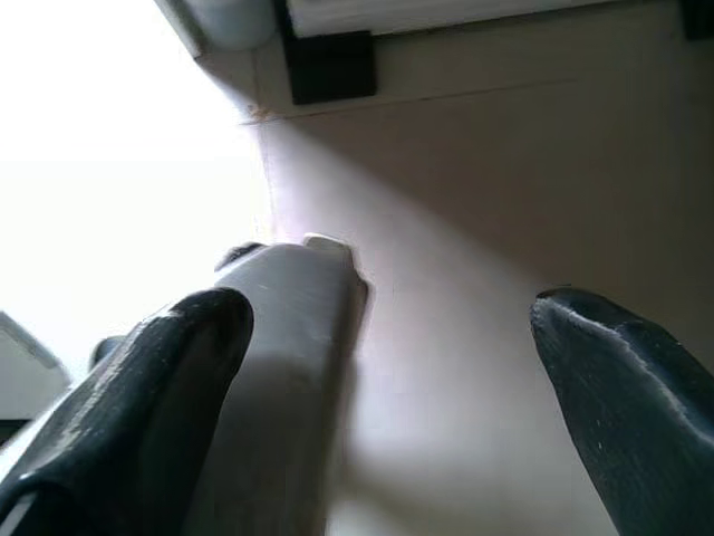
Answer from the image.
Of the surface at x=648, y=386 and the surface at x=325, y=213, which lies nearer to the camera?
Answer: The surface at x=648, y=386, by the look of it.
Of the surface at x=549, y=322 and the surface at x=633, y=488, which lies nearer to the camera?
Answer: The surface at x=633, y=488, by the look of it.
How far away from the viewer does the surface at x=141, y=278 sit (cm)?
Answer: Around 58.9 cm.
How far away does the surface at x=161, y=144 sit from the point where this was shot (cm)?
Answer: Estimated at 61.2 cm.
